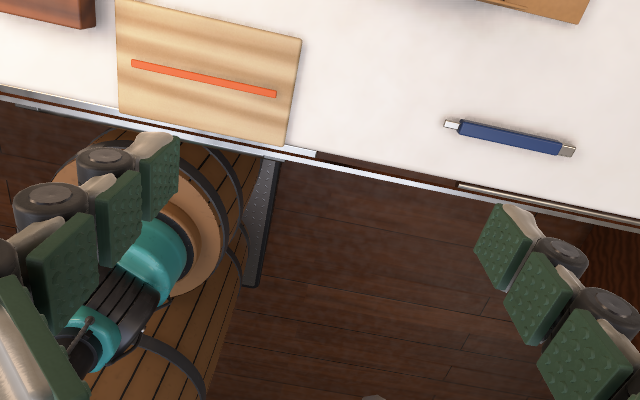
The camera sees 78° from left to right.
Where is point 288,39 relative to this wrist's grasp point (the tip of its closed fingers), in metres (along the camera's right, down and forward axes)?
(-0.043, -0.187, 0.318)

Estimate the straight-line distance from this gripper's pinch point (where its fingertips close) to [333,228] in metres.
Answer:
1.526

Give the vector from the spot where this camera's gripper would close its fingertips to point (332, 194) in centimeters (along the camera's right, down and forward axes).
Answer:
(4.4, -2.0, 144.3)

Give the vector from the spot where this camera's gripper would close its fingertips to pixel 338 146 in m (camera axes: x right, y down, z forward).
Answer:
(0.019, -0.071, 0.388)

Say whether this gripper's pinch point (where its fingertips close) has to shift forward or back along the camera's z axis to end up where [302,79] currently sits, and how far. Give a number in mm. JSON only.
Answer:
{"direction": "forward", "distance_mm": 348}

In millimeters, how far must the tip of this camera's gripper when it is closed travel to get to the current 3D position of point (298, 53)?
370

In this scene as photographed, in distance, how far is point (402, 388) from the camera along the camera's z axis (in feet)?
7.036

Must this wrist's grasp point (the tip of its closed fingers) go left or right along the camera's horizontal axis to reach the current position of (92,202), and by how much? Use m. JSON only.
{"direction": "left", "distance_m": 0.063}

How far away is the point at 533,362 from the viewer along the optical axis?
2008 mm

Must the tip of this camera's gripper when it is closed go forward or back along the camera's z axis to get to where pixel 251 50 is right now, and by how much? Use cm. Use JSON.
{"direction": "forward", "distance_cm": 32.6}

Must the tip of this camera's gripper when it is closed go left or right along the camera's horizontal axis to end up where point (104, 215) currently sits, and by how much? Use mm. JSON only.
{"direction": "left", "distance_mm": 60}

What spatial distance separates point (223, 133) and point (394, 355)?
5.930 ft

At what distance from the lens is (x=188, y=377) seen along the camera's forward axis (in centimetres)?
90.6

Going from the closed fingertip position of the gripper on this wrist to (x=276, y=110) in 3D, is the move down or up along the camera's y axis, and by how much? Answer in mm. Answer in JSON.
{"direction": "up", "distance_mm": 113}

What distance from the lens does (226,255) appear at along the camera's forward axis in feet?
4.142

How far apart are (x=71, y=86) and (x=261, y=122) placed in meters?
0.248

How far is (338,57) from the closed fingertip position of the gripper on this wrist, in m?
0.375

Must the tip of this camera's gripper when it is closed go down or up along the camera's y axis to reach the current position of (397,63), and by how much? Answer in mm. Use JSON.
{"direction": "up", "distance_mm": 164}

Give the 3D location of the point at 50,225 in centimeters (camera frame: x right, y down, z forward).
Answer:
(-5.8, 0.5, 8.6)

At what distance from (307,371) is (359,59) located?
1.954 meters
